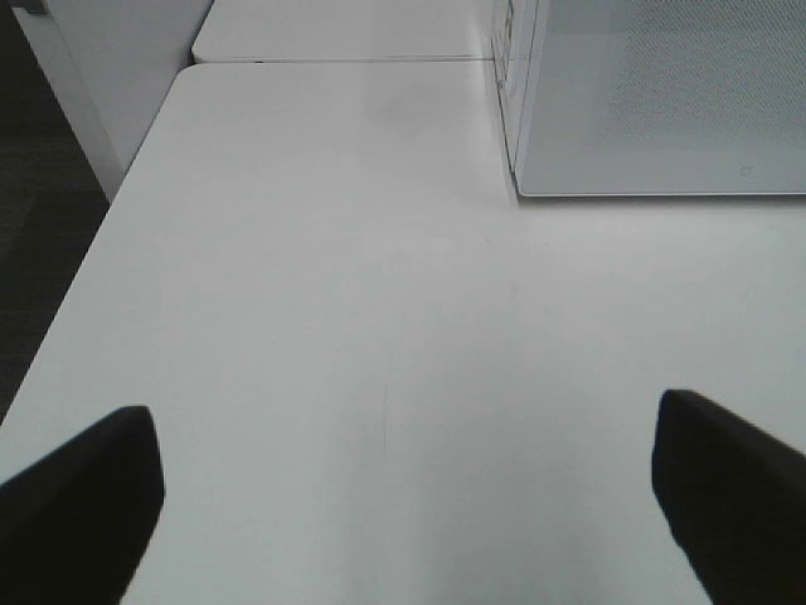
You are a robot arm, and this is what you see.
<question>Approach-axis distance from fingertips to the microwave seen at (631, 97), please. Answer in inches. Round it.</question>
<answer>14 in</answer>
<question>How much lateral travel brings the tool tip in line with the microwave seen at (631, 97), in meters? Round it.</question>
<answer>right by 0.17 m</answer>
